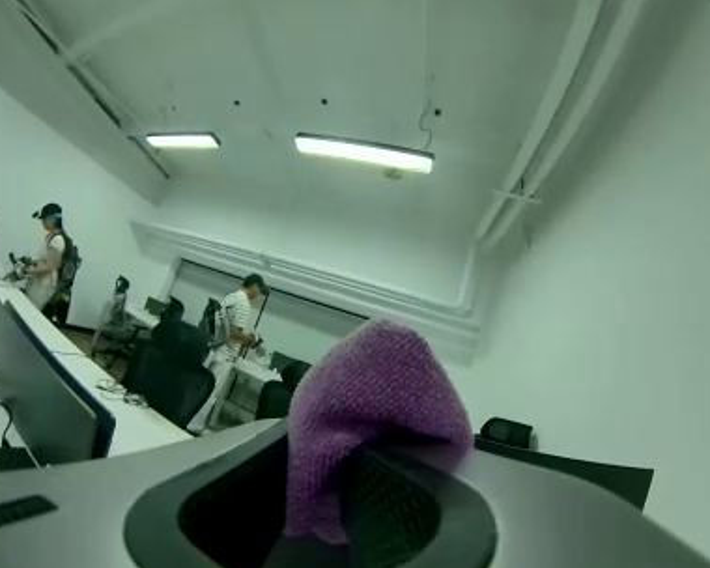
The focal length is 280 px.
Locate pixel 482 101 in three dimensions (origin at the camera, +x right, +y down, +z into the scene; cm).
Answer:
(110.4, -149.8, 205.2)

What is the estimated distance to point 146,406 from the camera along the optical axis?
99.3 cm

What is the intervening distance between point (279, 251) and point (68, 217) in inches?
128.34

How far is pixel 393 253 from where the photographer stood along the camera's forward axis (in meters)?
3.61

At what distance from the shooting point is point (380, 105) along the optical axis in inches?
94.97

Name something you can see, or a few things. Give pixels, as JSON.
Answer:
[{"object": "cloth", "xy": [372, 410]}]

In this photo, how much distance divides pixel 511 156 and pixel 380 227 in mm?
1788

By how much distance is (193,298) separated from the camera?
13.527 ft

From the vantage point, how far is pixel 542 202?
248.8cm

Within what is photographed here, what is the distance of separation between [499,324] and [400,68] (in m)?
2.64

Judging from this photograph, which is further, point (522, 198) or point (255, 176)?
point (255, 176)

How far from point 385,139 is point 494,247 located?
1911 millimetres

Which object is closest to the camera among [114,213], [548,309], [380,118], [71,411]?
[71,411]

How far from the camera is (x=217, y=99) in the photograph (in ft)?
9.06

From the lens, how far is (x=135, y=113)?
3.19 meters

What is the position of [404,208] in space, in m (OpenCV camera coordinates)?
(0.680, -1.018, 3.753)

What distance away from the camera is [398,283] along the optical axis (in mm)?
3507

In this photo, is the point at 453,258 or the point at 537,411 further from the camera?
the point at 453,258
